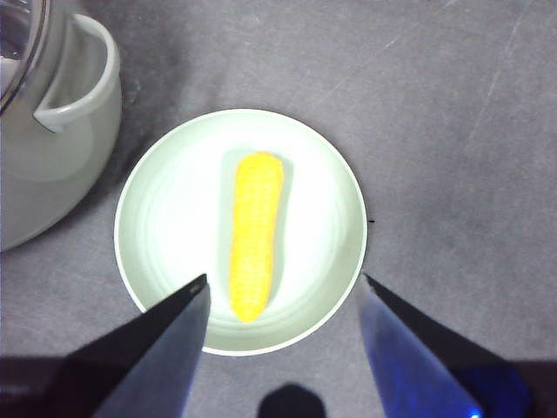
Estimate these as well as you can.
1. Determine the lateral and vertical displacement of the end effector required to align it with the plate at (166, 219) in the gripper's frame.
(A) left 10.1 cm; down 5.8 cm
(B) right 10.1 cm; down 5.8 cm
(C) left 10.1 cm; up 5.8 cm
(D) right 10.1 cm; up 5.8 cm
A
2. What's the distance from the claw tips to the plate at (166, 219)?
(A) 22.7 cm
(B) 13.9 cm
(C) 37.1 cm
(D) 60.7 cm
A
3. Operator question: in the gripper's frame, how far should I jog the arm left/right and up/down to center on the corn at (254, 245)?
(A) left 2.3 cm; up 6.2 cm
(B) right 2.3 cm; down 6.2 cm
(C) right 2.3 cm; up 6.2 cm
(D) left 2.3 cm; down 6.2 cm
D
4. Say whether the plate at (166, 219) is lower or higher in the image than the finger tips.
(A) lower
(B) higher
B
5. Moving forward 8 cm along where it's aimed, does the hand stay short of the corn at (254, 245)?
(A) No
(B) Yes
B
